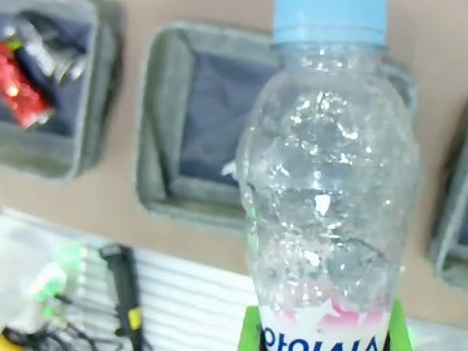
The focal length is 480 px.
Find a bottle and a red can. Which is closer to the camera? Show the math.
Bottle: at (325, 168), depth ≈ 10.3 cm
Red can: at (31, 109), depth ≈ 52.5 cm
Comparison: 10.3 < 52.5
Answer: bottle
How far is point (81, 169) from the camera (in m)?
0.535
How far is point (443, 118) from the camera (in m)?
0.554
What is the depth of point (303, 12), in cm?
10.3
